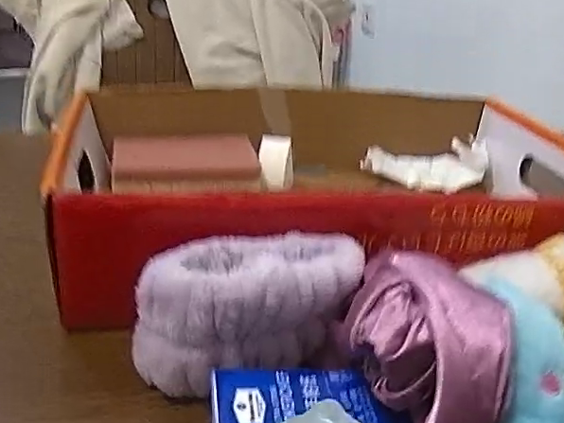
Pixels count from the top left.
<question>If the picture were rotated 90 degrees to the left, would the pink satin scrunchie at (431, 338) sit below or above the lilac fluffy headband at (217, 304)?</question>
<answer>Above</answer>
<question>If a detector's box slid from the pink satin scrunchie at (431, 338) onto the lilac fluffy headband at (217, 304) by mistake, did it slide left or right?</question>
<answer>Left</answer>
